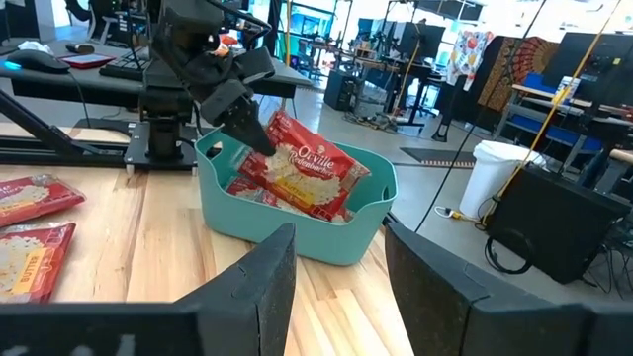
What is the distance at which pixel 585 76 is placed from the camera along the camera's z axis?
226.3 centimetres

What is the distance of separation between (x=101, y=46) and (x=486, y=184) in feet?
7.769

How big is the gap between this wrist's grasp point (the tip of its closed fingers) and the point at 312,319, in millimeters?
277

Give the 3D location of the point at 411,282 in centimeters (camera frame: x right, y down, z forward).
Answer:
(2.5, 2.6, 8.1)

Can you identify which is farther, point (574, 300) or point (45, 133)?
point (574, 300)

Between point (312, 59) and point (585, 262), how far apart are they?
4.216 m

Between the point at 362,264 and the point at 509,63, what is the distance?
5.074m

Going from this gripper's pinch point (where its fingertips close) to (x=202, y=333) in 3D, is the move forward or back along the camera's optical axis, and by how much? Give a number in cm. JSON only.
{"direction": "back", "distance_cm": 7.0}

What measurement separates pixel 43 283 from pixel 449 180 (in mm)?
3271

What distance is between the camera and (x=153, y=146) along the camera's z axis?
22.18 inches

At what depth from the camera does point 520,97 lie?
4.260 metres

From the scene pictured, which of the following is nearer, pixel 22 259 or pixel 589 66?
pixel 22 259

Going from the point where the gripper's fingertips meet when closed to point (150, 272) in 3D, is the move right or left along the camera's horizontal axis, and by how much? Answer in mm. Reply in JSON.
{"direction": "left", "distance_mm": 196}

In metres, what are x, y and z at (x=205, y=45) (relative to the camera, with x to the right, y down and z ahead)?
(-0.134, -0.165, 0.393)

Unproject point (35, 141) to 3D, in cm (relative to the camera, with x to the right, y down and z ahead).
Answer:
(-46.1, -6.3, 52.5)

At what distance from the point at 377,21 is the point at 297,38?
123.0cm

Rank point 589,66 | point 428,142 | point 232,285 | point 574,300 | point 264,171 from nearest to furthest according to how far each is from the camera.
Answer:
1. point 232,285
2. point 264,171
3. point 574,300
4. point 589,66
5. point 428,142

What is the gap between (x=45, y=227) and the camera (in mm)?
375

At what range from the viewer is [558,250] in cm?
190.0

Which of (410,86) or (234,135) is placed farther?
(410,86)

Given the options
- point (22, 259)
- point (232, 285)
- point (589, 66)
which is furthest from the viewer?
point (589, 66)

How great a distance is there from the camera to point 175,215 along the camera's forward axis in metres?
0.469

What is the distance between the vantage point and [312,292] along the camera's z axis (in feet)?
1.274

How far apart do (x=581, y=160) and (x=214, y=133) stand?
14.397 ft

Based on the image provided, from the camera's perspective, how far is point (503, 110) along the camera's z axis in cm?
458.0

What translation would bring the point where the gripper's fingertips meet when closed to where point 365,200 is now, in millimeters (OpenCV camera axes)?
(77, 16, 436)

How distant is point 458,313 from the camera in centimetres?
6.0
